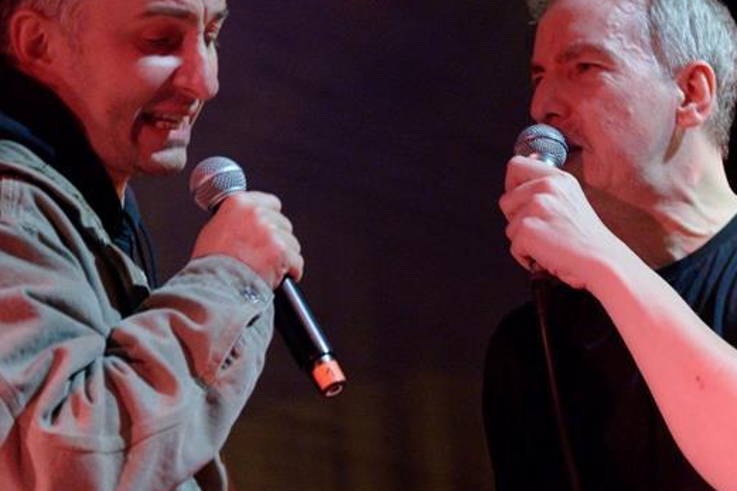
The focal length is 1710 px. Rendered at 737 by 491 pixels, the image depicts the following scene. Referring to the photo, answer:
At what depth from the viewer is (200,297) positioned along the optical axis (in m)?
1.86

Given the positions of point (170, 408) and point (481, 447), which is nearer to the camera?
point (170, 408)

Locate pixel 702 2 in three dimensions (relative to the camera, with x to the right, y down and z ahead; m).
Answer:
(0.48, -0.35, 2.47)

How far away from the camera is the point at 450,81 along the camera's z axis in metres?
2.50

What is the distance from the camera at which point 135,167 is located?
2.16m

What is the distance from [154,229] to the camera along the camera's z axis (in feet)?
8.00

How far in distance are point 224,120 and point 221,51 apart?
0.10m

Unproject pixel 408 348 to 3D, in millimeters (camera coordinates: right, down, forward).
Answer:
(57, 149, 2459)

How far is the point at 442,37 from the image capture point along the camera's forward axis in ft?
8.26

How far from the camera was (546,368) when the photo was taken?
7.77 ft

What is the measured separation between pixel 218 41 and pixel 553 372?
2.22 ft

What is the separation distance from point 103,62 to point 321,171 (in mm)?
458

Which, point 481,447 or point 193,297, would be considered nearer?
point 193,297

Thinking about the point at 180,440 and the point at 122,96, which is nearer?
the point at 180,440

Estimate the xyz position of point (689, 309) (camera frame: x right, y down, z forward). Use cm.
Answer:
(41, 8, 216)

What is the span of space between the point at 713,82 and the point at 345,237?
1.87 feet

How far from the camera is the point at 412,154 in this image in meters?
2.50

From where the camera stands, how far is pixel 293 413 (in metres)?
2.42

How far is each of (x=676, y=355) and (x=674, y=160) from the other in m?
0.39

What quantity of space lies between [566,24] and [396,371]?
55cm

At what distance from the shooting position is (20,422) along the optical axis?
5.70 feet
